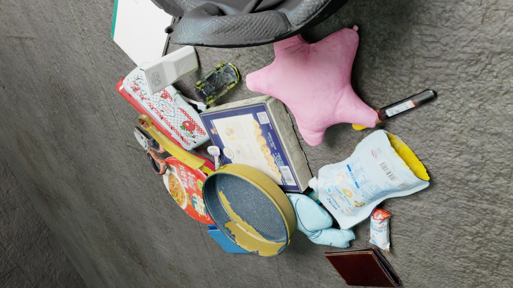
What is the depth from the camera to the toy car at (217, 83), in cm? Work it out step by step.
Edges: (199, 98), (235, 67)
Physical span across the line of sight ≈ 8.7 cm
Span in the image = √((235 − 199)² + (98 − 67)²) = 48 px
Focal length ≈ 370 px
Depth = focal length × physical span / span in the image = 370 × 8.7 / 48 = 67.1 cm
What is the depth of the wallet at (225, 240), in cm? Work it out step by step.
Edges: (207, 224), (243, 253)
Physical span across the line of sight ≈ 11.7 cm
Span in the image = √((243 − 207)² + (253 − 224)²) = 46 px
Depth = focal length × physical span / span in the image = 370 × 11.7 / 46 = 94.1 cm
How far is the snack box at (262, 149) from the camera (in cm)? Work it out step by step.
Edges: (254, 97), (292, 192)
Physical span across the line of sight ≈ 19.3 cm
Span in the image = √((292 − 254)² + (192 − 97)²) = 102 px
Depth = focal length × physical span / span in the image = 370 × 19.3 / 102 = 70.0 cm
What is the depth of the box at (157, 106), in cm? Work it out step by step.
Edges: (129, 73), (204, 143)
Physical span across the line of sight ≈ 21.3 cm
Span in the image = √((204 − 129)² + (143 − 73)²) = 103 px
Depth = focal length × physical span / span in the image = 370 × 21.3 / 103 = 76.5 cm
